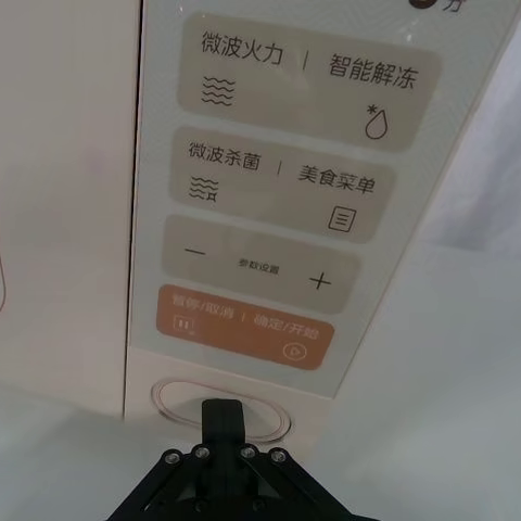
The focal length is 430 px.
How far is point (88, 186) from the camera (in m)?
0.128
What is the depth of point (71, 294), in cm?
15.4
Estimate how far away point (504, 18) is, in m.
0.086
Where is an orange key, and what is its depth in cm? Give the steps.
Position in the image: (246, 329)
Endpoints: (158, 307), (327, 348)
Span in the image = √((327 − 158)² + (348 − 307)²) = 174 px
Real span ≈ 5.8 cm
Distance from the camera = focal length × real span ÷ span in the image = 430 × 5.8 ÷ 174 = 14.3 cm
